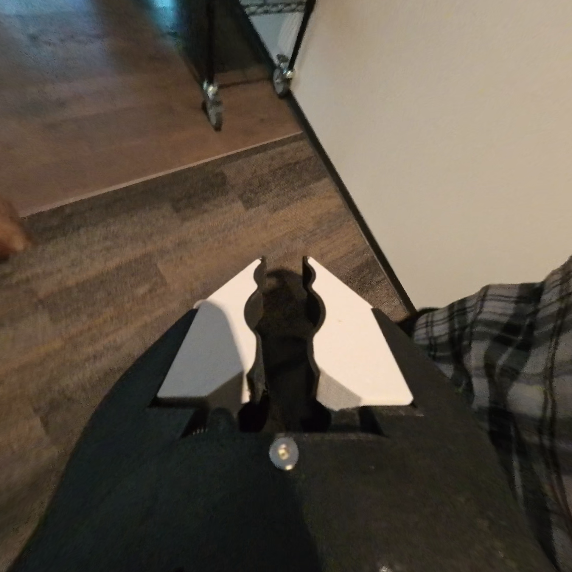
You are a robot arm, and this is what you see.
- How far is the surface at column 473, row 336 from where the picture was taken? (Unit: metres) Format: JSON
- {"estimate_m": 0.277}
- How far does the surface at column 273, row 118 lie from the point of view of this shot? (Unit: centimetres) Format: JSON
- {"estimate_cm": 127.5}
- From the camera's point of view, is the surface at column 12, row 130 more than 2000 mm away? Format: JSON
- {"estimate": false}
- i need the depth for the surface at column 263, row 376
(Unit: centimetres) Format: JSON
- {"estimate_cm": 100.4}
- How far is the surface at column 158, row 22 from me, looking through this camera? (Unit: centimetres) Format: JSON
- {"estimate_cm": 117.6}
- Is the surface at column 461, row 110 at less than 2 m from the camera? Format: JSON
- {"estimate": true}
